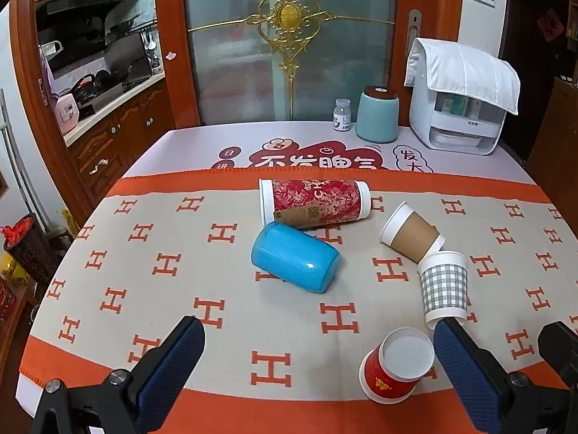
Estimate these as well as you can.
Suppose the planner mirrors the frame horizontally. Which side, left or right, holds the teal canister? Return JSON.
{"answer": "left"}
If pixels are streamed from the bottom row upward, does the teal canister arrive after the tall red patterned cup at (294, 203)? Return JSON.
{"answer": "yes"}
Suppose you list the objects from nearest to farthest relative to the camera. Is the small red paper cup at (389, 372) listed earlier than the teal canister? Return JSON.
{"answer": "yes"}
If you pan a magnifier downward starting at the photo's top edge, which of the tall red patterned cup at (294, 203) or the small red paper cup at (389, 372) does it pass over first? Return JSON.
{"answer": "the tall red patterned cup"}
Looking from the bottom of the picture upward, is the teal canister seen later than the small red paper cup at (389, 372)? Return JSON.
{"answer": "yes"}
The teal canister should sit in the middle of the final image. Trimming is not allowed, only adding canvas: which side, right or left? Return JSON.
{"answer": "right"}
